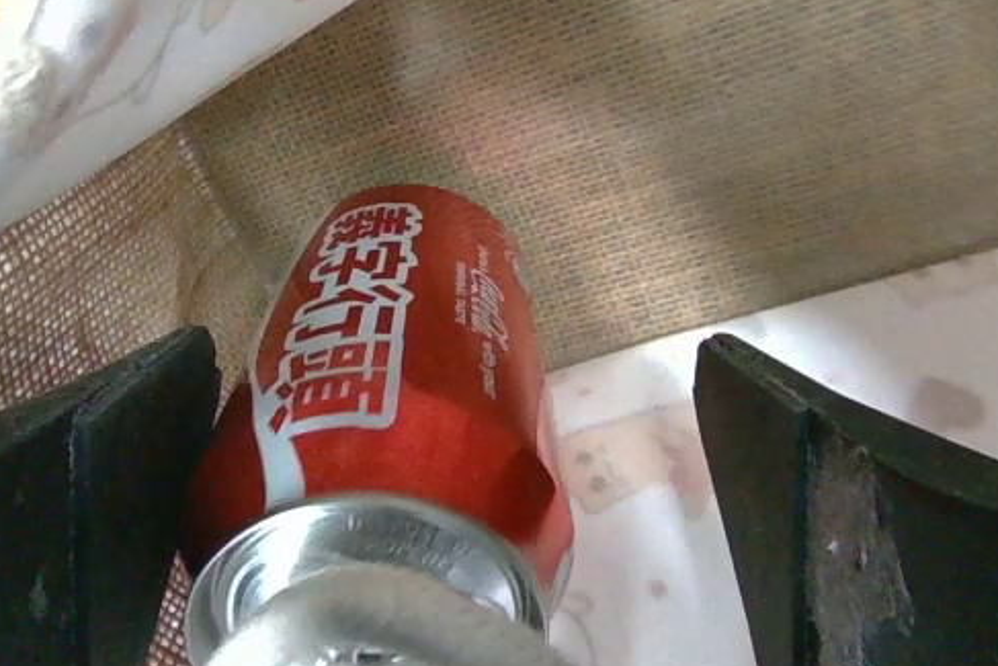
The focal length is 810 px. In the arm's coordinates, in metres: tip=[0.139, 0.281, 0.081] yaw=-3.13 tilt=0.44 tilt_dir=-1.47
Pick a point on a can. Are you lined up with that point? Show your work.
Can: pixel (392, 384)
Going straight down, the gripper lands at: (470, 337)
Gap right in the image ≈ -0.011 m
Gap up in the image ≈ 0.006 m (as if seen from straight overhead; perspective puts the point's pixel below the landing spot)
Image right, in the arm's axes = (cos(yaw), sin(yaw)) = (cos(-3.13), sin(-3.13)) = (-1.000, -0.012)
Image up, in the arm's axes = (-sin(yaw), cos(yaw)) = (0.012, -1.000)
Move = gap right * image right + gap up * image up = -0.011 * (-1.000, -0.012) + 0.006 * (0.012, -1.000) = (0.011, -0.006) m
Goal = tip + move = (0.139, 0.281) + (0.011, -0.006) = (0.150, 0.275) m
Length of the move = sqrt(0.011^2 + (-0.006)^2) = 0.013 m
Lined up (within 0.02 m)? 0.013 < 0.02, so yes
